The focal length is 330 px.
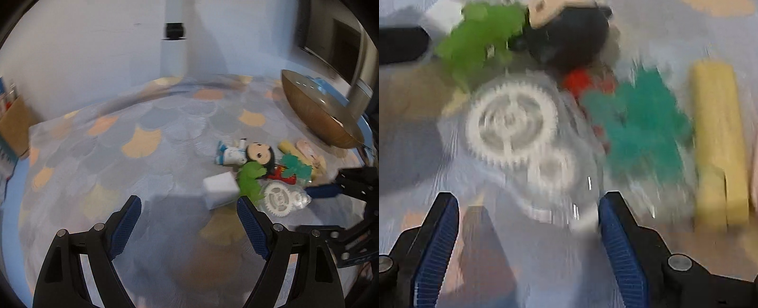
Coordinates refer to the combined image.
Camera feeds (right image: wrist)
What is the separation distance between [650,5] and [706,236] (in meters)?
0.130

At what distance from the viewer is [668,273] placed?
0.245 ft

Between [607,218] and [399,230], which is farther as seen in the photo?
[399,230]

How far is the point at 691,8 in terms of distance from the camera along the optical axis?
0.171 meters

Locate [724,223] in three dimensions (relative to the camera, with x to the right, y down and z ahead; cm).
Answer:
(6.0, 2.8, 11.4)

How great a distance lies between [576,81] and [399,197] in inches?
3.85

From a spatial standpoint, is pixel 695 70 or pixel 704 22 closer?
pixel 695 70

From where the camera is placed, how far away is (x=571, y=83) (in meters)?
0.141

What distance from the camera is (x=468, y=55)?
137mm

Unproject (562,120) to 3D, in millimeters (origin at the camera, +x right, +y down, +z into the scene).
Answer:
(-3, -14, 137)

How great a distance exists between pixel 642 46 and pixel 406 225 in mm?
145

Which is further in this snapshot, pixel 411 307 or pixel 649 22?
pixel 649 22

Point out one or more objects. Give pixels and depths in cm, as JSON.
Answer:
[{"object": "gear bag", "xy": [522, 133], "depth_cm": 13.4}, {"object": "yellow oblong block", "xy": [721, 139], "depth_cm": 12.6}, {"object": "dinosaur", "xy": [481, 43], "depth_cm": 13.6}]

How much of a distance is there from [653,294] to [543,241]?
6.3 cm

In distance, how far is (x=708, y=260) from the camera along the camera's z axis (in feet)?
0.383

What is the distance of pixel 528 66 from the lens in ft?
0.471

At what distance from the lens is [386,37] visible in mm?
116

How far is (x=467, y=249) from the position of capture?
12.5cm
